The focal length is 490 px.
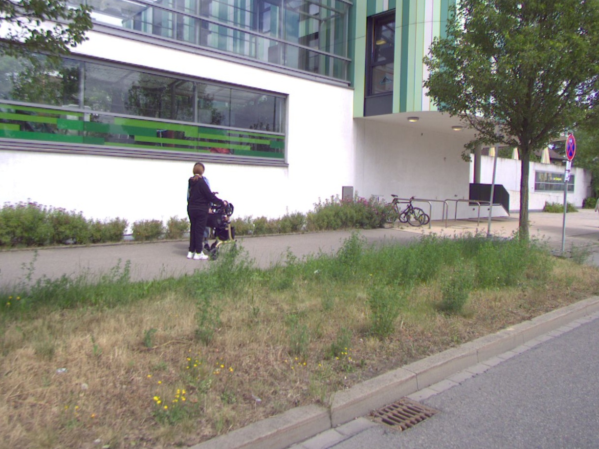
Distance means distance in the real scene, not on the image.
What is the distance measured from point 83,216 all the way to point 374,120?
11229 mm

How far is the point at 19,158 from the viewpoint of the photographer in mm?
9476

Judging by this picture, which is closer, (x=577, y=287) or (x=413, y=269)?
(x=413, y=269)

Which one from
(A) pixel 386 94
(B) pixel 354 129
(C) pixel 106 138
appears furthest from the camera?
(B) pixel 354 129

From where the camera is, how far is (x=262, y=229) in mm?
12173

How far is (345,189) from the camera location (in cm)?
1652

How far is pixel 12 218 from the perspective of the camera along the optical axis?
331 inches

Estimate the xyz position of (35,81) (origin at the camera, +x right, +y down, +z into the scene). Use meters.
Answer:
(-11.80, -6.14, 20.54)

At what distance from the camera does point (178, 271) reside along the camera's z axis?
7418 mm

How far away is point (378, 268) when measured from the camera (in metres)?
7.66

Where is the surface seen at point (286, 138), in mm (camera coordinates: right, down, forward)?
(-415, -2513, 14695)

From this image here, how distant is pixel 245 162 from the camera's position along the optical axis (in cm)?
1354

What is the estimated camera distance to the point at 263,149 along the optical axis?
15705mm

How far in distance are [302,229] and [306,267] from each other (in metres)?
5.89

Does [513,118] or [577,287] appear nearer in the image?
[577,287]

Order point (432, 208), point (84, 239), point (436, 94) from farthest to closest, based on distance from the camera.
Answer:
point (432, 208) > point (436, 94) > point (84, 239)

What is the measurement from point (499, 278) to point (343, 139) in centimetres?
954

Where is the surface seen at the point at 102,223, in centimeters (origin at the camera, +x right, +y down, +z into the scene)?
(-391, -1, 939)

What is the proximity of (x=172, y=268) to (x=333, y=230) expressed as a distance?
684cm

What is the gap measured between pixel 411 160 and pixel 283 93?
22.6 feet

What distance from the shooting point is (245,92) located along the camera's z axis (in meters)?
15.0

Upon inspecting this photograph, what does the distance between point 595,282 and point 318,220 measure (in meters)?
7.17

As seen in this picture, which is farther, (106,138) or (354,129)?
(354,129)
